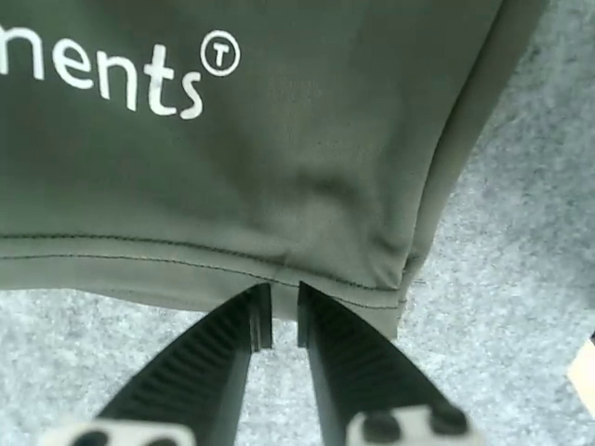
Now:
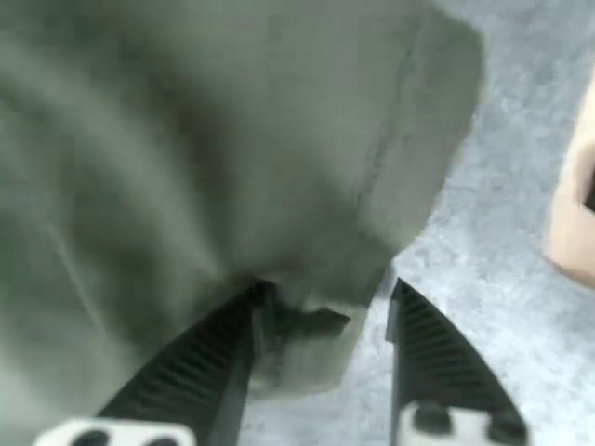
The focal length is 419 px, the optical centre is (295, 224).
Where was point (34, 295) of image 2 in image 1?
out of view
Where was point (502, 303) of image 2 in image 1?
out of view
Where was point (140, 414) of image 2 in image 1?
on the gripper
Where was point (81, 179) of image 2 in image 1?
out of view
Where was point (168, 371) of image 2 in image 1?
on the gripper
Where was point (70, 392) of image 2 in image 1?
out of view
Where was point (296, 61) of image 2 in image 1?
out of view
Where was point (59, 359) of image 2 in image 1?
out of view
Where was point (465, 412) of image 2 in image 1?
on the gripper
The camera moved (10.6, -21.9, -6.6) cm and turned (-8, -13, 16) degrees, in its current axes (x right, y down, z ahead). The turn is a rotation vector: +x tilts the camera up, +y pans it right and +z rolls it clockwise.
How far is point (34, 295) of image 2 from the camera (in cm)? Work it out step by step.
In image 1: out of view, so can't triangulate
Depth by eye ≈ 12.8 cm
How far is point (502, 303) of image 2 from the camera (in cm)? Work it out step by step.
In image 1: out of view, so can't triangulate
Depth by eye ≈ 13.7 cm
